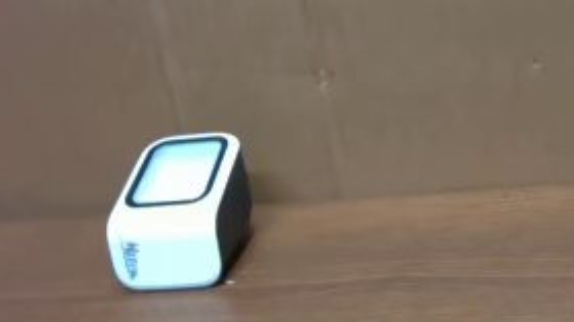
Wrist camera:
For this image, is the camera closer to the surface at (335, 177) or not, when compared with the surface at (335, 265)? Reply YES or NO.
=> NO
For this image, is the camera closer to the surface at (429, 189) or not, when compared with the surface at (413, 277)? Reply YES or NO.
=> NO
